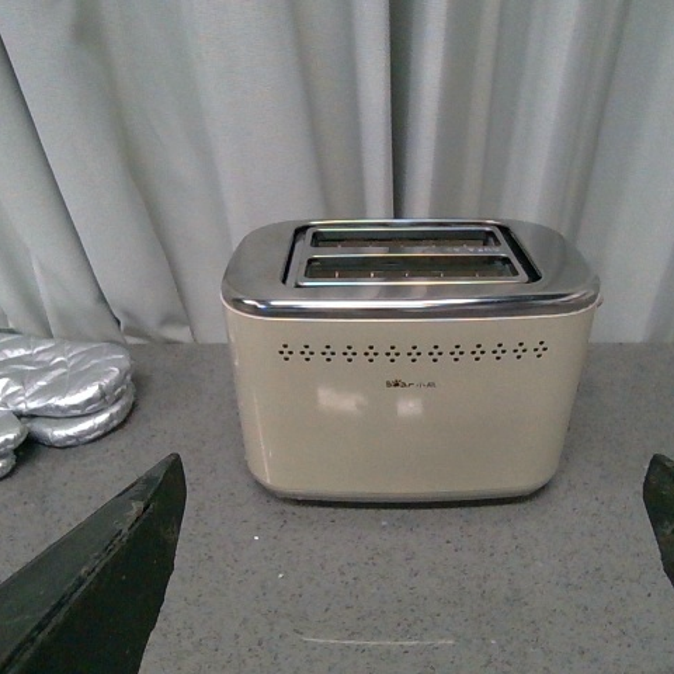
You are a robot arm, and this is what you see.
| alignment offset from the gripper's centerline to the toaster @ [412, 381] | Right by 1.0 inches, down by 5.2 inches. |
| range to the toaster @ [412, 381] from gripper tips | 10.3 inches. |
